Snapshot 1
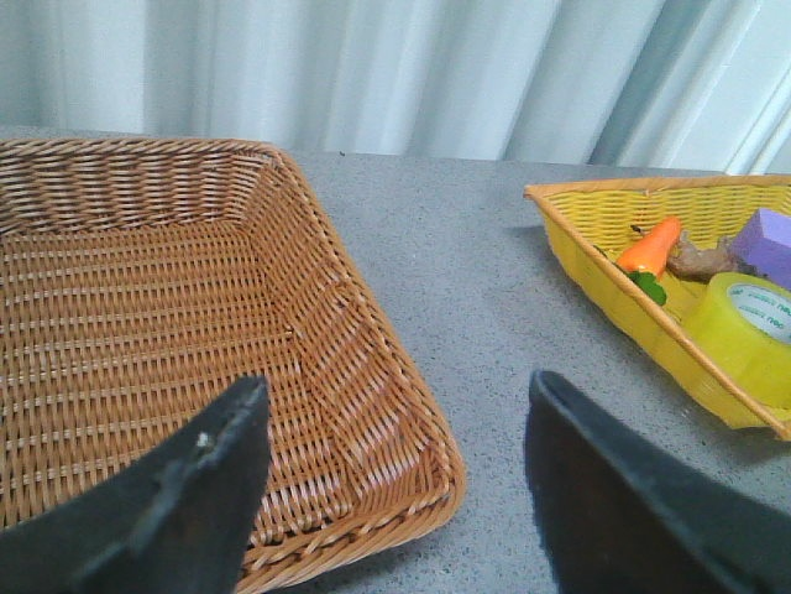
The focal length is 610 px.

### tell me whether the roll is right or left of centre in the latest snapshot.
right

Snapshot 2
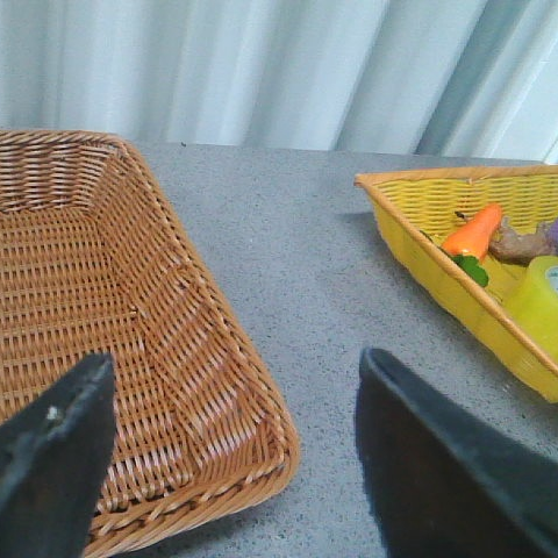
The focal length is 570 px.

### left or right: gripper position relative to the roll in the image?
left

